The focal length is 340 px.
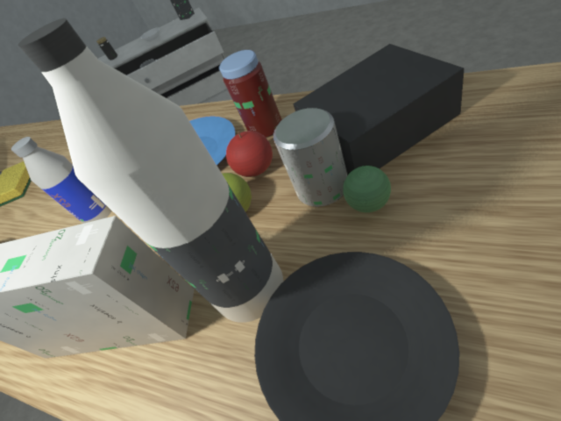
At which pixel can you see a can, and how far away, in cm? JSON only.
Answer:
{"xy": [312, 156], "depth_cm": 39.3}

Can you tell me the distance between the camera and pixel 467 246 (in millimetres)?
364

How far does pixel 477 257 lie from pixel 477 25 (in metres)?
2.457

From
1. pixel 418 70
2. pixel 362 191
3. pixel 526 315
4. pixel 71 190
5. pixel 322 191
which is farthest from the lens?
pixel 71 190

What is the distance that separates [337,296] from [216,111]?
498 mm

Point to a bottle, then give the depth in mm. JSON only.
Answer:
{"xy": [155, 174], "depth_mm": 229}

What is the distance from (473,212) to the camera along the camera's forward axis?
38.6 centimetres

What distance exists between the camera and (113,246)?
31.9cm

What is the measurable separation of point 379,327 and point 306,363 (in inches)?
3.15

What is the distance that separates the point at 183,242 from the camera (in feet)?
0.902

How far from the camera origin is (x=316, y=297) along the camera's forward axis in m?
0.373

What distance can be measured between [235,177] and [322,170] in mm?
126

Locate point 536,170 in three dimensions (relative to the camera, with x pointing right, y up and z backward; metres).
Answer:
(0.294, 0.046, -0.395)

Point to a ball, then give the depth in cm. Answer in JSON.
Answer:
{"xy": [366, 189], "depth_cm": 39.2}

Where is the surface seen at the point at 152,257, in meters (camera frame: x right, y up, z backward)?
(-0.138, -0.051, -0.371)

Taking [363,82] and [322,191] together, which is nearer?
[322,191]

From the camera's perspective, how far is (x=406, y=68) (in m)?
0.476

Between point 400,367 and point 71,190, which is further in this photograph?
point 71,190

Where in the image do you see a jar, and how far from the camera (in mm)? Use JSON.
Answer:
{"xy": [251, 92], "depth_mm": 533}

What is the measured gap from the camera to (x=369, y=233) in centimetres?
41.2

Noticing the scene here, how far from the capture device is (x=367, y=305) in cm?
35.3
